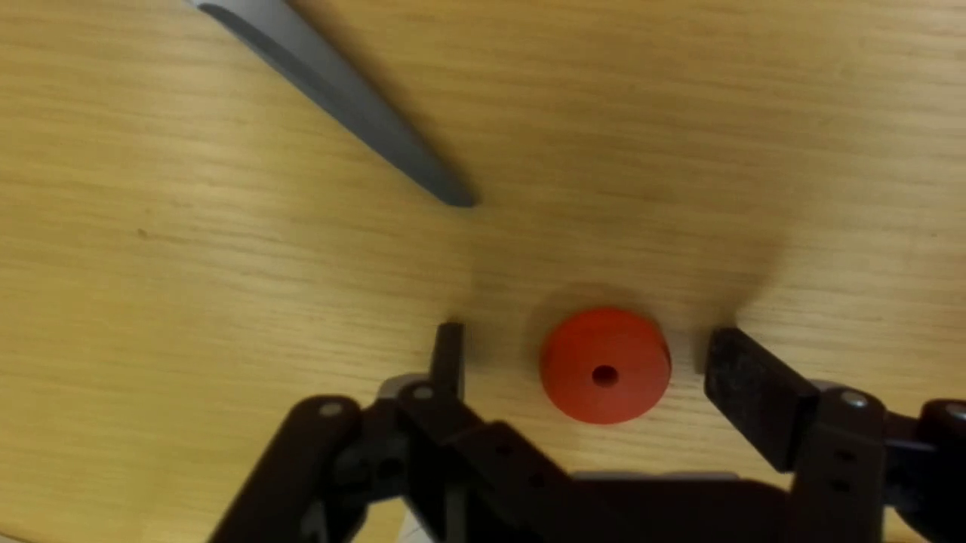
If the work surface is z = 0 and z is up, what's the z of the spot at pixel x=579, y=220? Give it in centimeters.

0.0 cm

